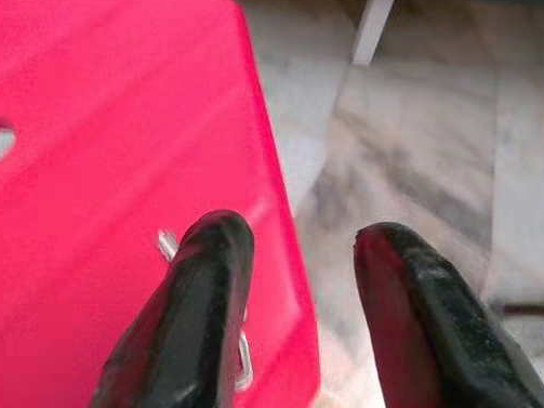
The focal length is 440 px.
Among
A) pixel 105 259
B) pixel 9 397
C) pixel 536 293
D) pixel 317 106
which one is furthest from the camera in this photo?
pixel 317 106

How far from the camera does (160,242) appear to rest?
168 mm

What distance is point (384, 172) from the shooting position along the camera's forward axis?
767 mm

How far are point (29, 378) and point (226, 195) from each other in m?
0.094

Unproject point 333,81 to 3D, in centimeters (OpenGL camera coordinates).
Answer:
(12.0, 23.9, -86.1)

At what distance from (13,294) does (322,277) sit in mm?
532

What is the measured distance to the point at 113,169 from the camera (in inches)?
7.33

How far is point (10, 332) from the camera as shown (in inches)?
5.80

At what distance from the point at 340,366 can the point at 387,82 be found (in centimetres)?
56.2

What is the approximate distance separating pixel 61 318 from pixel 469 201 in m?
0.736

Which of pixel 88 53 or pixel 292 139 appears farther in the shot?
pixel 292 139

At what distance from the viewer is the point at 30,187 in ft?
0.583

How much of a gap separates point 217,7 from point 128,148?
0.114m

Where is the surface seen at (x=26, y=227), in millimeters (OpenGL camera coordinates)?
(-93, -9, -168)

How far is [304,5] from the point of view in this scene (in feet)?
3.122

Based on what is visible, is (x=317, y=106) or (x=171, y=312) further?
(x=317, y=106)

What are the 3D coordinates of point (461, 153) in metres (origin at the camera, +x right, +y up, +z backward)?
(0.350, 0.094, -0.809)

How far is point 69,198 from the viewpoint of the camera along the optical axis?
17.7cm

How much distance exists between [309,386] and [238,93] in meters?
0.139

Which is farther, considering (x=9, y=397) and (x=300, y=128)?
(x=300, y=128)

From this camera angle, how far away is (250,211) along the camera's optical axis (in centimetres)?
18.1

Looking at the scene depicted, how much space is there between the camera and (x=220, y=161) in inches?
7.64

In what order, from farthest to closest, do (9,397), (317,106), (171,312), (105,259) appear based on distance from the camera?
(317,106)
(105,259)
(9,397)
(171,312)
